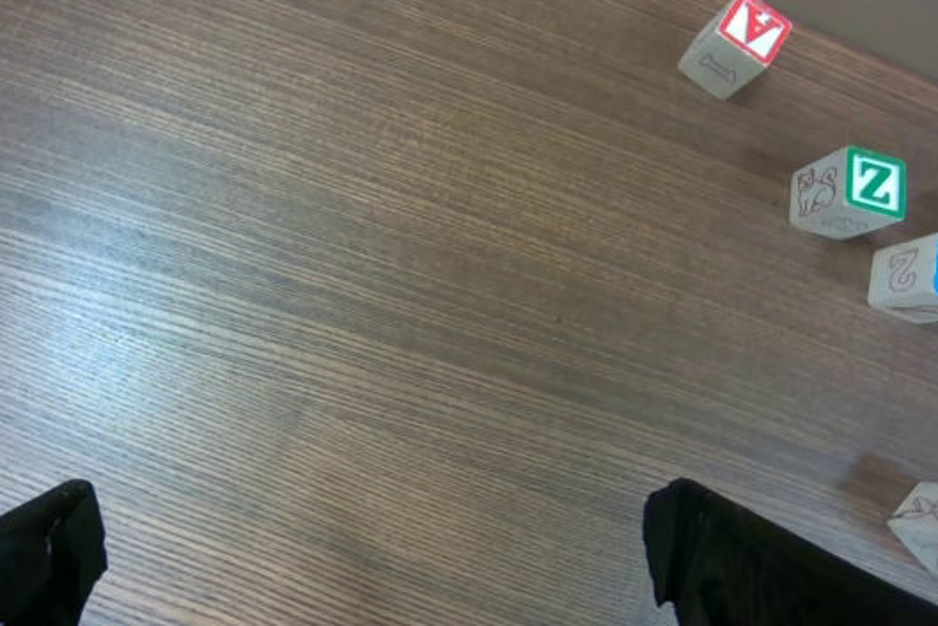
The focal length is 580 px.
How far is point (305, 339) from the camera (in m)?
0.241
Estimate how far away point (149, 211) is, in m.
0.244
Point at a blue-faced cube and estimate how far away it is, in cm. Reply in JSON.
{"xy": [908, 288], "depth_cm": 26.0}
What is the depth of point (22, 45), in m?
0.252
